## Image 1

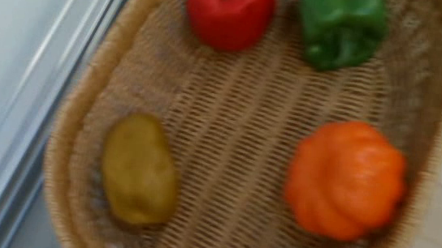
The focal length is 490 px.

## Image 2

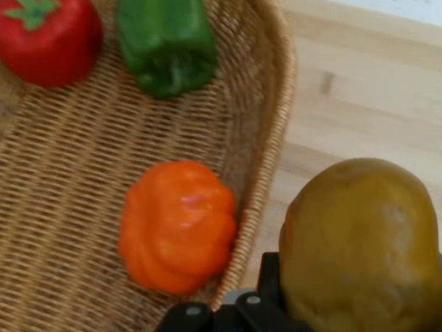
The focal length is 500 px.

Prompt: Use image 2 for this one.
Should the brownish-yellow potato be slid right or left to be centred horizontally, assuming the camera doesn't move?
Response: left

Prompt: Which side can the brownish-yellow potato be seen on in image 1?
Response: left

